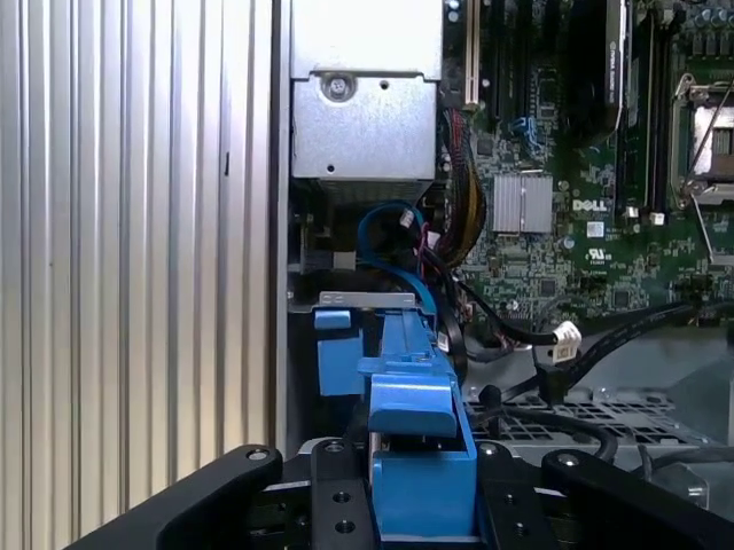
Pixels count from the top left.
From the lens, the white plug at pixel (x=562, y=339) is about 22 centimeters away.
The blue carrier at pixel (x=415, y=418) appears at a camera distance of 11 centimeters.
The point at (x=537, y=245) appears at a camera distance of 34 centimeters.
